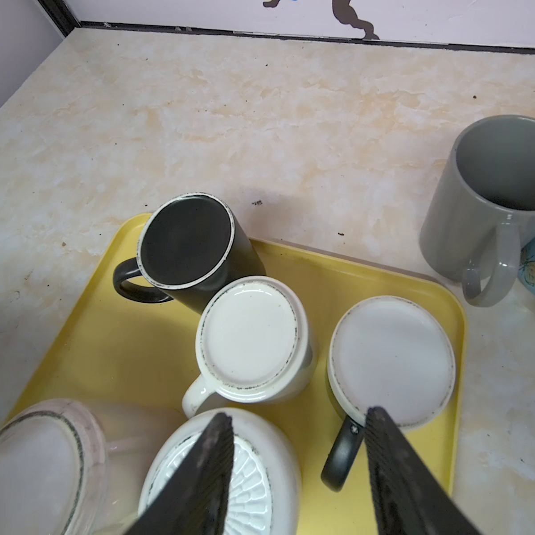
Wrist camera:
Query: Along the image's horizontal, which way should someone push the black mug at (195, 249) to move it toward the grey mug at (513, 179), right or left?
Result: Right.
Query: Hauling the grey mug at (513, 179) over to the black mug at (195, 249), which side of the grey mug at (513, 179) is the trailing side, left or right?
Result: Right.
